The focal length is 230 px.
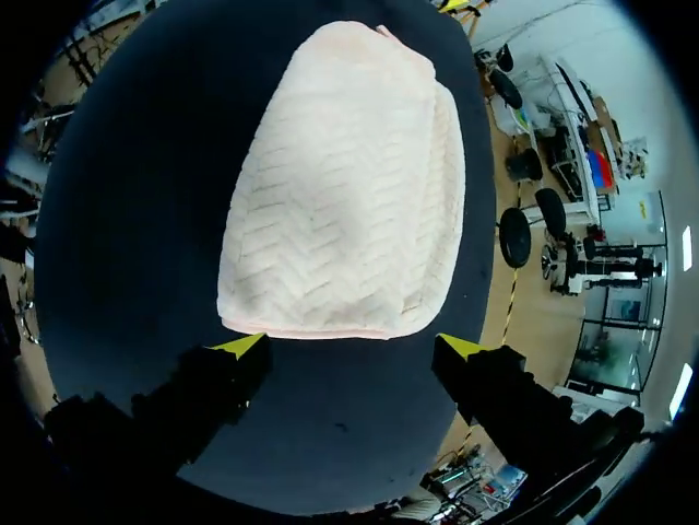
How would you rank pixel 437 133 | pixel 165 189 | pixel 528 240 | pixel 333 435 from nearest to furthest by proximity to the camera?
pixel 165 189, pixel 333 435, pixel 437 133, pixel 528 240

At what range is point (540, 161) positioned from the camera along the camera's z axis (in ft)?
3.869

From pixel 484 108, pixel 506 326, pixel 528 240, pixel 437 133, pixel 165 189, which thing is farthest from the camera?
pixel 506 326

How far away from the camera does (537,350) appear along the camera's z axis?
5.427 ft

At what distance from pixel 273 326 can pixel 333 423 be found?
6.04 inches

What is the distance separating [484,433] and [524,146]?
267.7 centimetres

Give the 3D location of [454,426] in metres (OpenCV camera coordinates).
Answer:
(0.737, 1.224, 1.254)

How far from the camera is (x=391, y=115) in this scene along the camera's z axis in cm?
21.6

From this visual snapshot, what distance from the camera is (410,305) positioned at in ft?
0.762

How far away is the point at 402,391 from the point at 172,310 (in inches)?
10.56

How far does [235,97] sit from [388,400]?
0.388m

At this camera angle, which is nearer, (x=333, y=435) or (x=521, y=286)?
(x=333, y=435)

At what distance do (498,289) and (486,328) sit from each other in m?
0.282

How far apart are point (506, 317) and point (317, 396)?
1.681 metres

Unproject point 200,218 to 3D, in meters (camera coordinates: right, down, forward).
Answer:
(-0.140, -0.038, 0.172)

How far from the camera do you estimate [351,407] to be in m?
0.222

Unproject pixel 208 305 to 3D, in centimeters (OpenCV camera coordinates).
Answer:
(-13.3, 4.1, 17.4)

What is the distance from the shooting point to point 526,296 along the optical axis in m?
1.512

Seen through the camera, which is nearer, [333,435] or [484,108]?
[333,435]

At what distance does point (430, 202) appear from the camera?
247 mm

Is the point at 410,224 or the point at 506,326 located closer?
the point at 410,224

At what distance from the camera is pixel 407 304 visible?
0.231 m

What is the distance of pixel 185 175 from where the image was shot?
16.4cm
